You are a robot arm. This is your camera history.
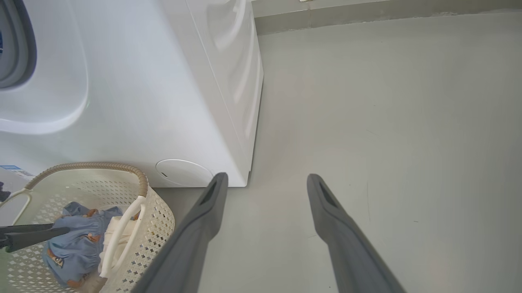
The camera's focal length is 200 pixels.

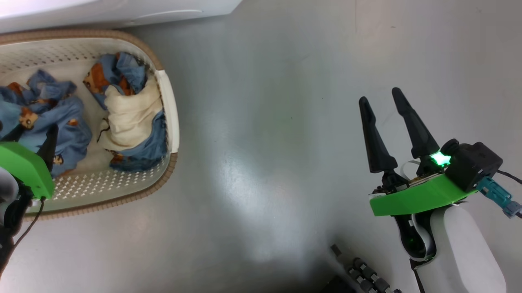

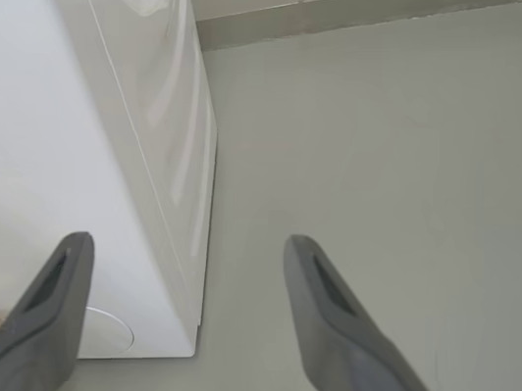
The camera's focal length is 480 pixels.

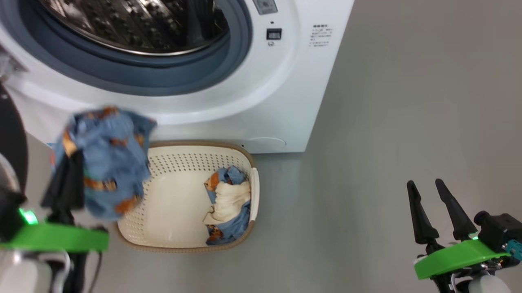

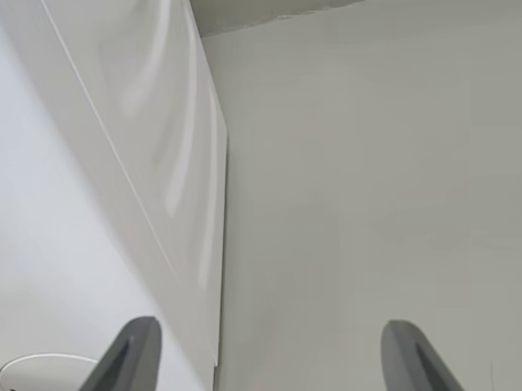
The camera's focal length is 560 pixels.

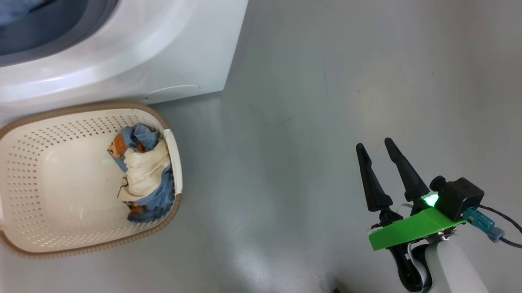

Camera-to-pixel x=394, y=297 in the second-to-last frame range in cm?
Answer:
The camera is 51.8 cm from pixel x=394, y=297 in the second-to-last frame.
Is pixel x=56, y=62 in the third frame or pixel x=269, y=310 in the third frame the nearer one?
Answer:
Pixel x=56, y=62 in the third frame, I think.
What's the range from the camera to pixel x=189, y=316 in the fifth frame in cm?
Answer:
I'd say 43.2 cm.
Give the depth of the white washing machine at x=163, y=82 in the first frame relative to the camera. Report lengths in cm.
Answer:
It's 21.1 cm away.
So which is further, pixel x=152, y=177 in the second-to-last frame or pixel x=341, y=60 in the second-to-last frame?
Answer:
The more distant is pixel x=341, y=60 in the second-to-last frame.
